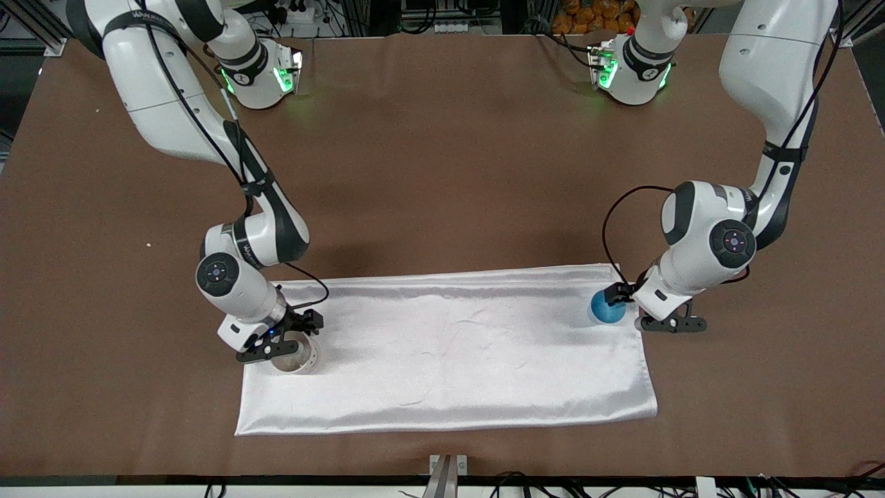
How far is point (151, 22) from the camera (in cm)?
63.5
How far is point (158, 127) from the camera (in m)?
0.660
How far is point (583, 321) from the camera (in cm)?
104.2
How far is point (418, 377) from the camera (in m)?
1.014
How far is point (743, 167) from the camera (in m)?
1.186
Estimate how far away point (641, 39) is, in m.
1.095
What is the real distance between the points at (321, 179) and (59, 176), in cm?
70.1
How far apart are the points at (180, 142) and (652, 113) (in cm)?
113.1
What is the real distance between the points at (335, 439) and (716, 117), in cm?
126.8
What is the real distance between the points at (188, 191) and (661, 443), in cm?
127.8
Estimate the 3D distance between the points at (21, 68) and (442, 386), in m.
2.822
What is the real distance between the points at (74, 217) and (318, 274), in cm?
66.8
